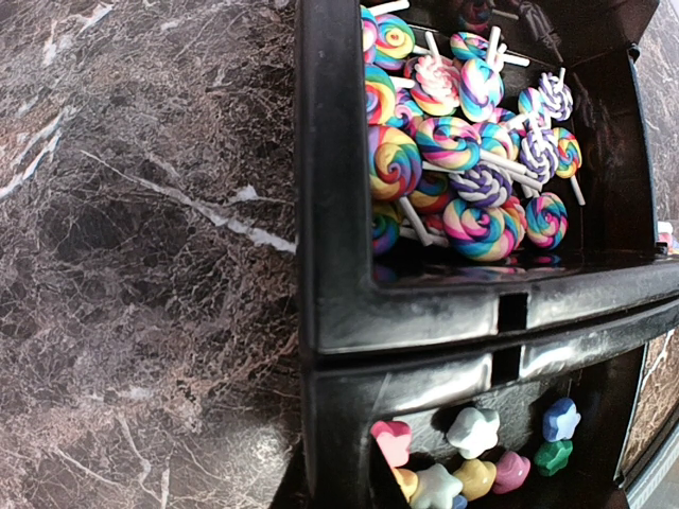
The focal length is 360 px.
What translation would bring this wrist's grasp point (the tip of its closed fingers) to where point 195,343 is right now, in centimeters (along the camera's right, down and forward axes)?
(-5.9, -1.8, 5.1)

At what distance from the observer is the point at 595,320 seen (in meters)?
0.073

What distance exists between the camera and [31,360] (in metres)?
0.121

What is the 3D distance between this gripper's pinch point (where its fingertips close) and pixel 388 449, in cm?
3.8

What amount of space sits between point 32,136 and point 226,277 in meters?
0.115

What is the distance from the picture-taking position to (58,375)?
0.125 m

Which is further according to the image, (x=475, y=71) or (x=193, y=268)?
(x=193, y=268)

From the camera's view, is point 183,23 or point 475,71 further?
point 183,23

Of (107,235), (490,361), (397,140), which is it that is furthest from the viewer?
(107,235)

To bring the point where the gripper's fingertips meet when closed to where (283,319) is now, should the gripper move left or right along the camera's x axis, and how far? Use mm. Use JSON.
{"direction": "left", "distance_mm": 22}

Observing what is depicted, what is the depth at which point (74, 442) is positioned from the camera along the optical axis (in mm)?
126

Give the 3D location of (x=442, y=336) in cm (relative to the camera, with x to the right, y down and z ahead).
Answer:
(2.0, 1.4, 6.1)

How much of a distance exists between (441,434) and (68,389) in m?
0.167

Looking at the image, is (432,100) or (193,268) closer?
(432,100)

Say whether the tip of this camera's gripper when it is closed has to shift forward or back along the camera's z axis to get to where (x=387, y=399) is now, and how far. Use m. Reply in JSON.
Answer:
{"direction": "back", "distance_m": 0.032}

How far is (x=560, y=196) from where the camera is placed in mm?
153

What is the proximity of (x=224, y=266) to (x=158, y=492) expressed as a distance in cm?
11.6

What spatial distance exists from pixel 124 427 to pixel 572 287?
6.88 inches

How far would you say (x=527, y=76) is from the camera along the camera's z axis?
0.148 meters

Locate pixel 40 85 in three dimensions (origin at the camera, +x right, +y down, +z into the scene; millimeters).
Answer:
(-137, -81, 120)

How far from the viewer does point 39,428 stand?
12.1cm

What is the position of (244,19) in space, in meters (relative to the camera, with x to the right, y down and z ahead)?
(-0.041, -0.114, 0.146)

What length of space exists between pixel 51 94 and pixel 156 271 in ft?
0.331

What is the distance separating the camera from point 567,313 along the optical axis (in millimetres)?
68

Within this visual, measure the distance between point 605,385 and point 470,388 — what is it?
141 mm

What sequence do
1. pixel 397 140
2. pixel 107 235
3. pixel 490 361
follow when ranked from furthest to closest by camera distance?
pixel 107 235 > pixel 397 140 > pixel 490 361

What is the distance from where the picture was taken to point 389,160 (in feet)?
0.363
